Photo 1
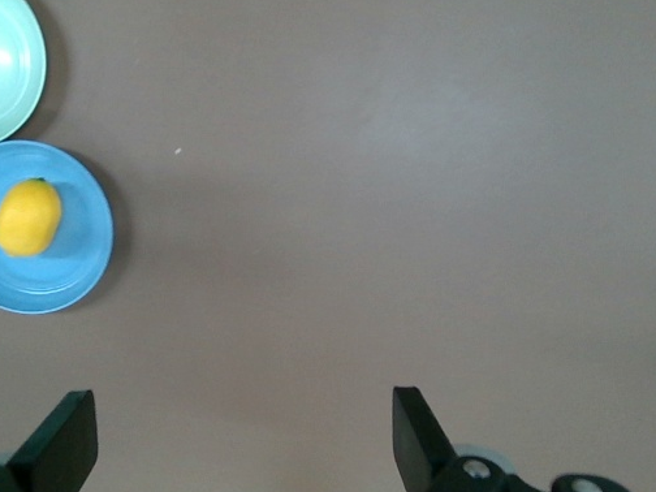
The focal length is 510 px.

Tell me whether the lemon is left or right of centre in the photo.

left

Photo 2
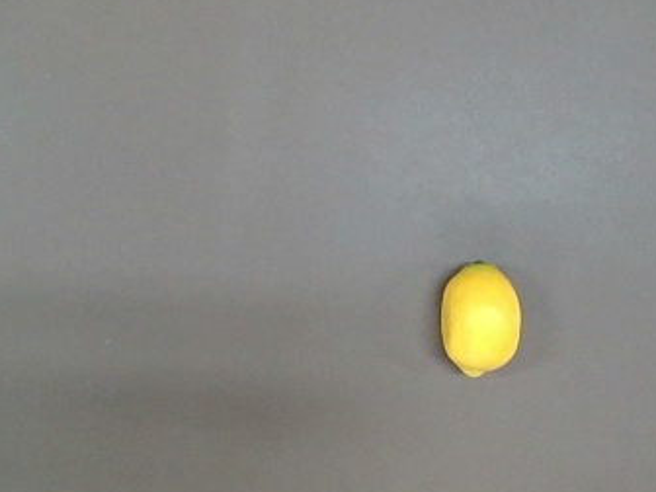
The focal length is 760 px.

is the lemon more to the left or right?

right

